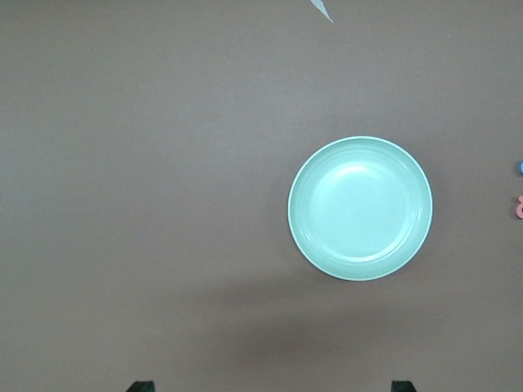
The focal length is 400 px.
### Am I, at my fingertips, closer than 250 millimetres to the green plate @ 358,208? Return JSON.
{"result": false}

